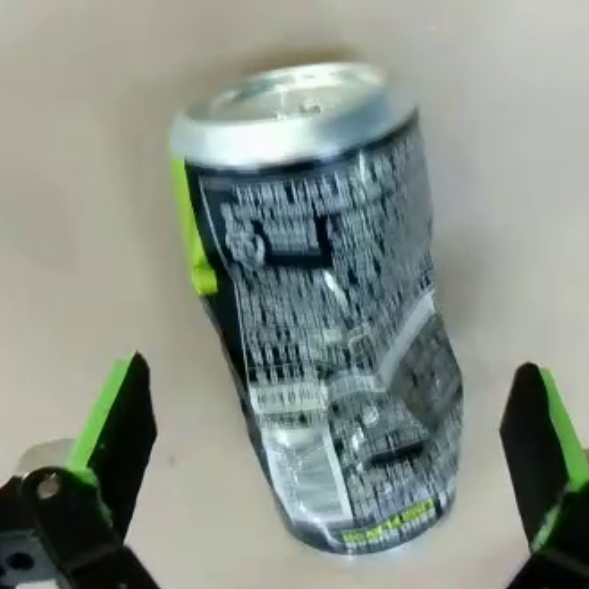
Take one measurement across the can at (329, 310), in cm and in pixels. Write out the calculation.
Physical size ~ 4.8 cm
Opposite edges: (219, 328), (434, 293)
Apparent size = sqrt((434 - 219)**2 + (328 - 293)**2) = 218 px
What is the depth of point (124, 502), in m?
0.115
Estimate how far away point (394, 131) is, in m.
0.121
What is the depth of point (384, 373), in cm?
13.4
